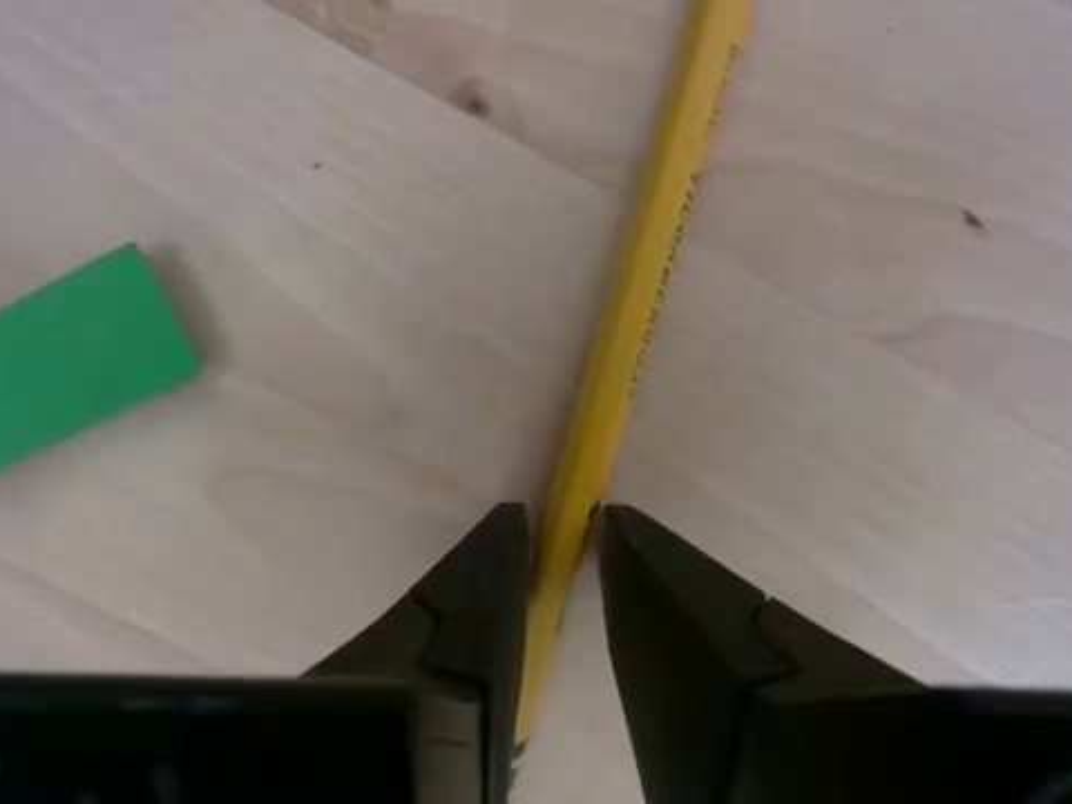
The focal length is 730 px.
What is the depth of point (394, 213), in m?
0.096
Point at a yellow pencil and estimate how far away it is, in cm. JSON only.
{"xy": [615, 378], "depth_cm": 9.8}
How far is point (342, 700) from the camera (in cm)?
3.5
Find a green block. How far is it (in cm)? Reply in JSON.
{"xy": [79, 349], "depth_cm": 9.6}
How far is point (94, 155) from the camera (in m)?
0.095
